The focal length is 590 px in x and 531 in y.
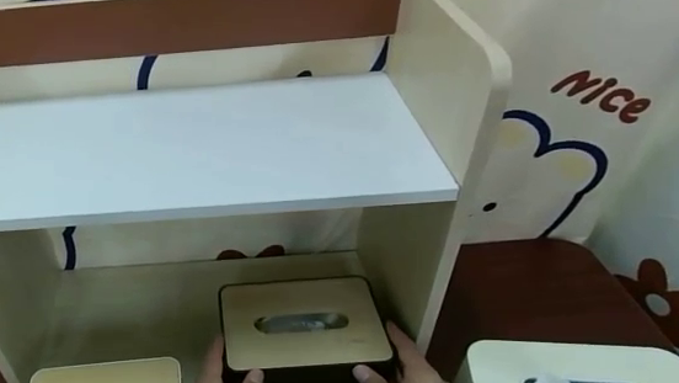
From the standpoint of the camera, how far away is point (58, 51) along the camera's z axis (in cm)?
48.3

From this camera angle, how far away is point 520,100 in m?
0.67

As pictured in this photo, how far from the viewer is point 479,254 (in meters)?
0.84

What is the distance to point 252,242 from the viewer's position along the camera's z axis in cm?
73.6

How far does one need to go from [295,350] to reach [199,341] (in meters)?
0.11

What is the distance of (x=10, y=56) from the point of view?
0.47 meters

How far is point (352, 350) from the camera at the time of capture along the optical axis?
1.875 ft

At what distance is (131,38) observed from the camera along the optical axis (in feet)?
1.62

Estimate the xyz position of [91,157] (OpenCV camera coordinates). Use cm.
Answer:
(-20.8, -3.2, 46.8)

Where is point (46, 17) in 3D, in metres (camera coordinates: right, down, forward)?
(-0.248, -0.168, 0.461)

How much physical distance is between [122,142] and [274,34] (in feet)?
0.57

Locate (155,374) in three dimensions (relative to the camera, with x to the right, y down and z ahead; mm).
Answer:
(-164, 185, 514)

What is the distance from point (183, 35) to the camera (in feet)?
1.66

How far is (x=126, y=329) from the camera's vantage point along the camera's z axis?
622mm
